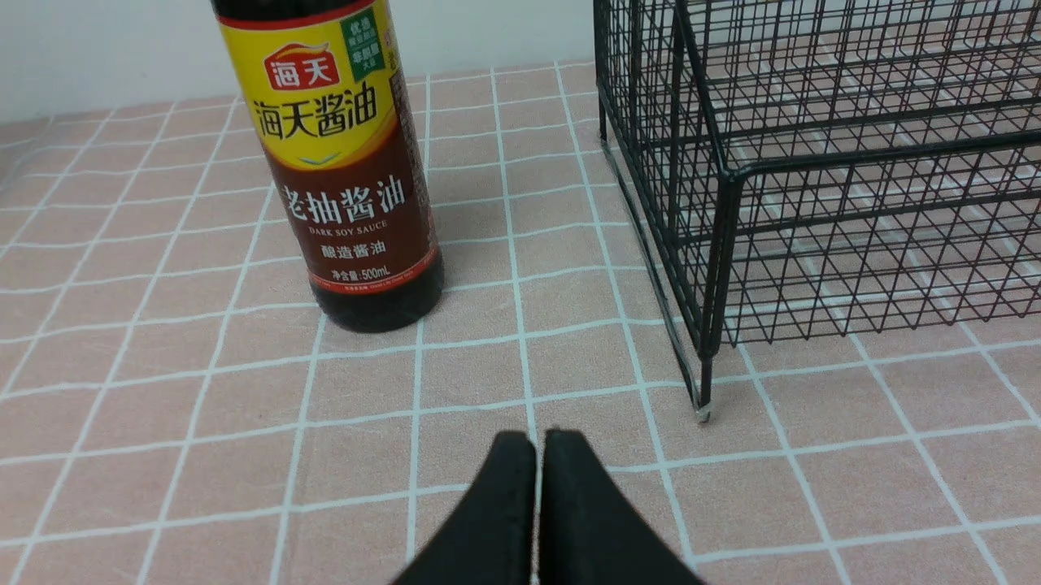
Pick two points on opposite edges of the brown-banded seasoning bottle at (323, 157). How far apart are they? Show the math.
True size ≈ 6.5 cm
Edge pixels: (272, 175), (414, 127)
Apparent size = sqrt((414 - 272)^2 + (175 - 127)^2) = 150 px
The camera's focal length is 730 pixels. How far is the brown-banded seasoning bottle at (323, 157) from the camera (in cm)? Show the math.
Depth = focal length * true size / apparent size = 730 * 6.5 / 150 = 31.6 cm
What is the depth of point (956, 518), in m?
0.277
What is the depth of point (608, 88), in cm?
46.3
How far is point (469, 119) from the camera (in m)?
0.541
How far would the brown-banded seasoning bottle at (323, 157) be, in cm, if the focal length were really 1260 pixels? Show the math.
Depth = focal length * true size / apparent size = 1260 * 6.5 / 150 = 54.6 cm
